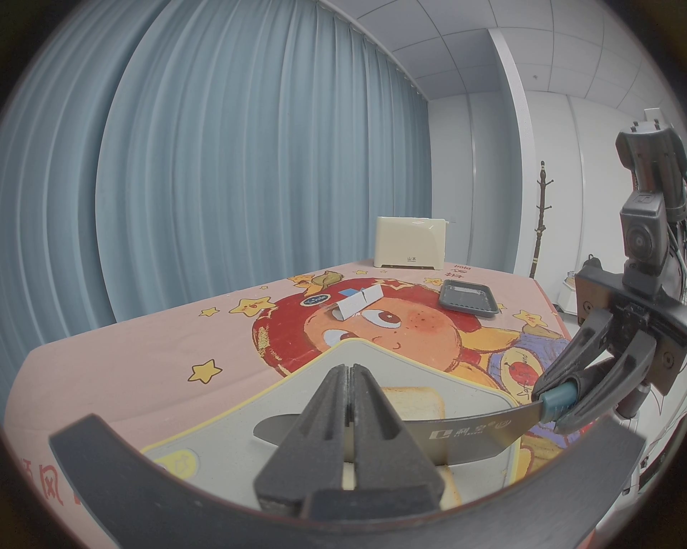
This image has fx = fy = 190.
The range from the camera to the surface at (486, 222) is 215cm.
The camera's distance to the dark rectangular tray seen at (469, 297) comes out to 33cm.
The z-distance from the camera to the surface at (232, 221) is 77cm.
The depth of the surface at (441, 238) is 53cm.
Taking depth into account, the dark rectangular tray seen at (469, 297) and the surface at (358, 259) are 113cm apart.
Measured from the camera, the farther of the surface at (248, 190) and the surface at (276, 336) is the surface at (248, 190).
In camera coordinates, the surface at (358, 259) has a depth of 144cm.
